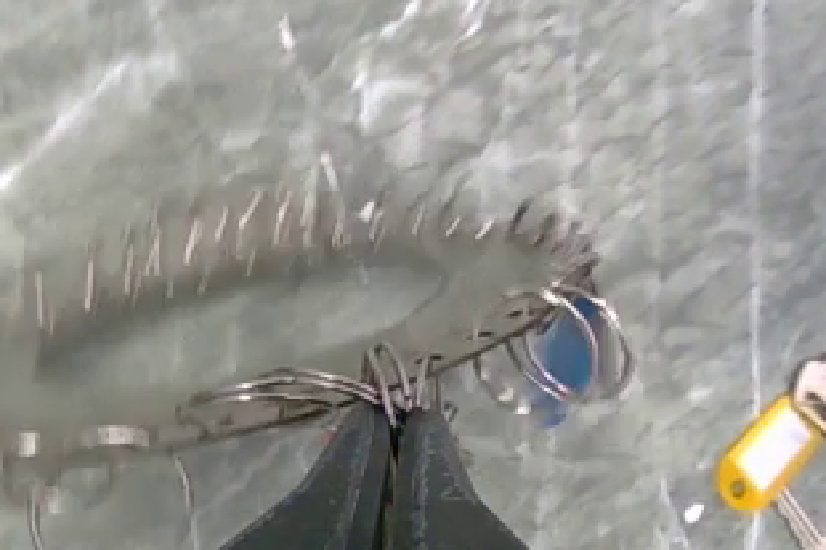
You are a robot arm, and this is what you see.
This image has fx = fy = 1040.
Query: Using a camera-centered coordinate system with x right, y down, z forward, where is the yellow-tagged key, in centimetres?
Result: [11.4, 4.7, 35.1]
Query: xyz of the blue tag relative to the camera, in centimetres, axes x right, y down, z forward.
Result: [3.7, 1.5, 32.4]
